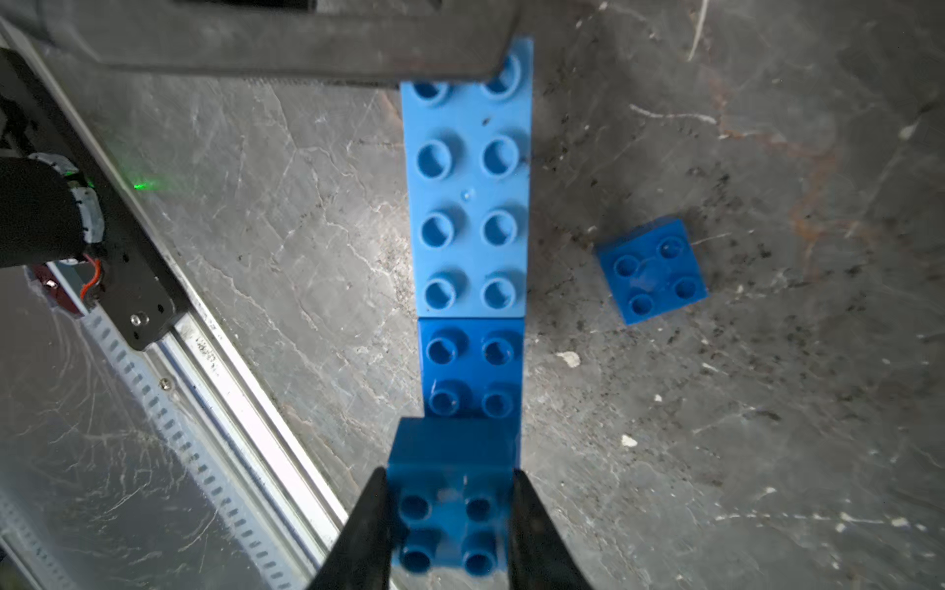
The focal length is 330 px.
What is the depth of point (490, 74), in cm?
6.8
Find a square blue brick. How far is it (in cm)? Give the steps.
Position in the image: (470, 351)
Opposite edges: (422, 383), (521, 383)
Size in pixels = 521 − 422 = 99 px
Real size ≈ 3.0 cm
Distance = focal length × real size / size in pixels = 330 × 3.0 / 99 = 10.0 cm
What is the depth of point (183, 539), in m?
0.31
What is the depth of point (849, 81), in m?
0.12
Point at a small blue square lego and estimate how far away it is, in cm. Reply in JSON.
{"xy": [451, 465], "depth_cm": 8.3}
